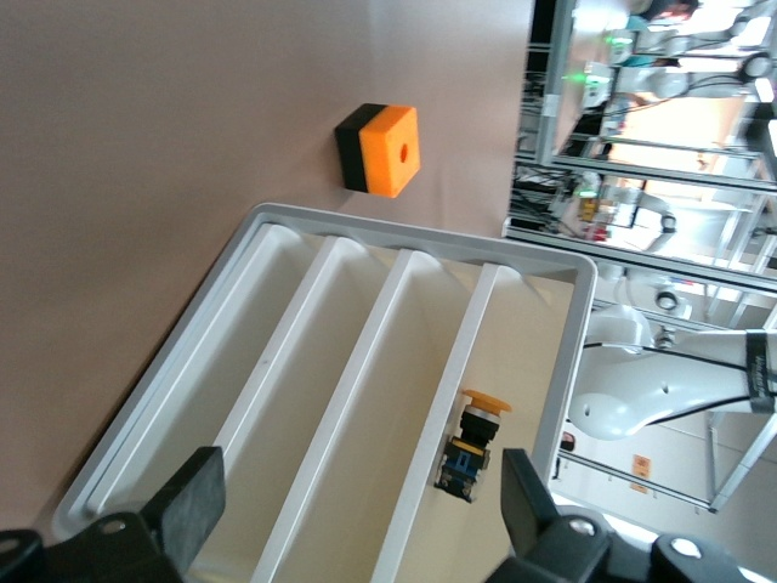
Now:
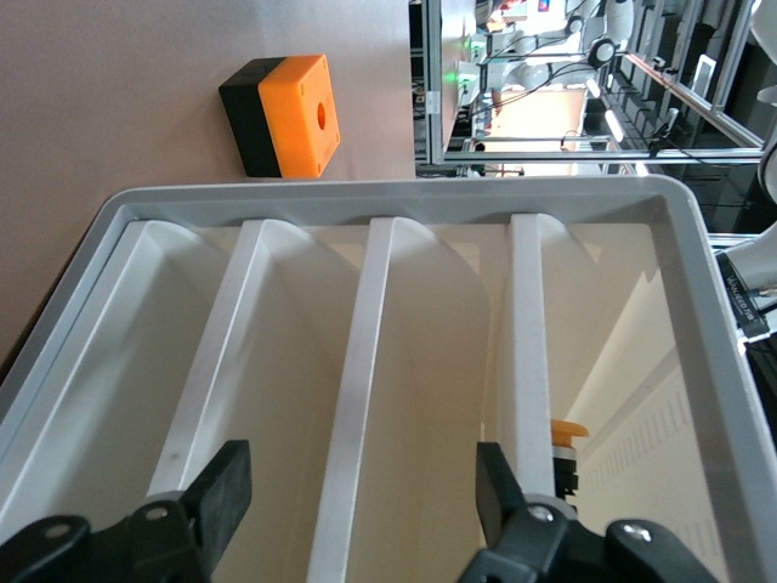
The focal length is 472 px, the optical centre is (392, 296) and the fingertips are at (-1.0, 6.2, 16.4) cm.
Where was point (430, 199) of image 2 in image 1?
[437, 245]
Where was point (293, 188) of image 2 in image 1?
[360, 221]
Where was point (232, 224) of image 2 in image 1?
[321, 234]
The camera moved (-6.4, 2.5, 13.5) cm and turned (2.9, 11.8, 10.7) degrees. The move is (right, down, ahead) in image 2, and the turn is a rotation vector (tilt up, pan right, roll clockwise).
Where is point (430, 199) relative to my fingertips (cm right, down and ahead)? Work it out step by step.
Match in image 1: (437, 245)
Lens distortion: small
Without the rotation = (437, 245) rotated by (-2.9, -11.8, -10.7) degrees = (332, 270)
Disparity in x = 332 - 430 = -98 px
Pixels from centre = 332 - 392 = -60 px
Depth = (focal length * move right - pixels from centre * move ahead) / disparity = (472 * (-6.4) - (-60) * 13.5) / (-98) = (-3020.8 - (-810)) / (-98) = -2210.8 / (-98) = 22.6 cm
Right of the camera = (x - centre x) * depth / focal length = (430 - 392) * 22.6 / 472 = 1.8 cm
Down from the camera = (y - centre y) * depth / focal length = (199 - 296) * 22.6 / 472 = -4.6 cm
From the fingertips = (right, down, depth) - fingertips = (1.8, -4.6, 22.6) - (-1.0, 6.2, 16.4) = (2.8, -10.8, 6.2) cm
Would closing now pinch that exact spot? no
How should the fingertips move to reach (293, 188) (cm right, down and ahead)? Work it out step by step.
Match in image 1: (360, 221)
Lens distortion: small
Without the rotation = (360, 221) rotated by (-2.9, -11.8, -10.7) degrees = (249, 260)
Disparity in y = 260 - 188 = 72 px
Pixels from centre = 260 - 296 = -36 px
Depth = (focal length * move down - pixels from centre * move ahead) / disparity = (472 * 2.5 - (-36) * 13.5) / 72 = (1180 - (-486)) / 72 = 1666 / 72 = 23.1 cm
Right of the camera = (x - centre x) * depth / focal length = (293 - 392) * 23.1 / 472 = -4.8 cm
Down from the camera = (y - centre y) * depth / focal length = (188 - 296) * 23.1 / 472 = -5.3 cm
From the fingertips = (right, down, depth) - fingertips = (-4.8, -5.3, 23.1) - (-1.0, 6.2, 16.4) = (-3.8, -11.5, 6.7) cm
Would closing now pinch that exact spot? no
